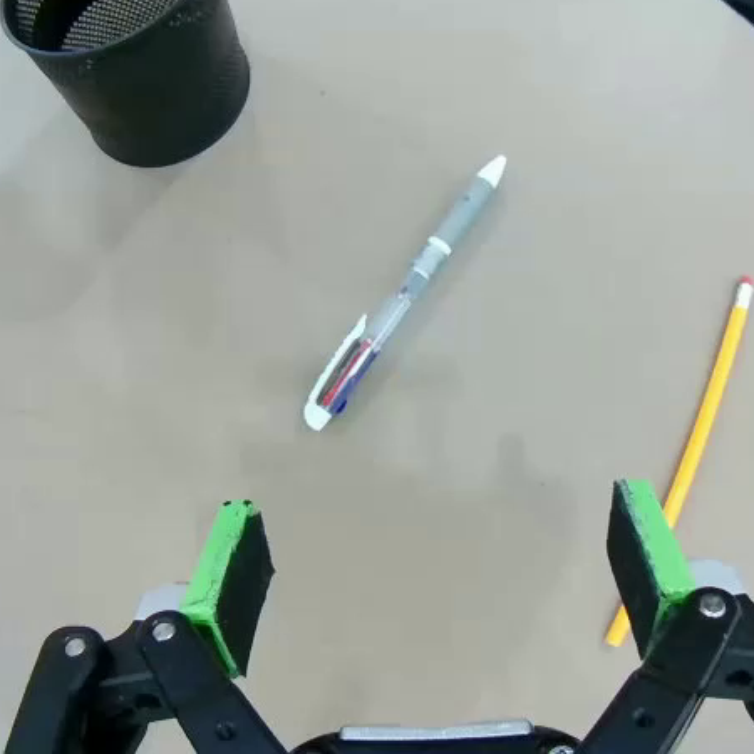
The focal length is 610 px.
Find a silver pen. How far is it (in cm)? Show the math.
Pixel: (329, 397)
Opposite edges: (308, 424), (495, 158)
Size in pixels = √((495 - 308)² + (424 - 158)²) = 325 px
Real size ≈ 13.9 cm
Depth = focal length · real size / size in pixels = 610 · 13.9 / 325 = 26.1 cm
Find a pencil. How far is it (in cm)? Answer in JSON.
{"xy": [738, 317], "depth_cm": 27.1}
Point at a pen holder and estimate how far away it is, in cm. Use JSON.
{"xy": [143, 42], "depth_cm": 15.9}
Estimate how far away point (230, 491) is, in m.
0.236
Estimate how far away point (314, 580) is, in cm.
23.8
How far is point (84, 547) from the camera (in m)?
0.224
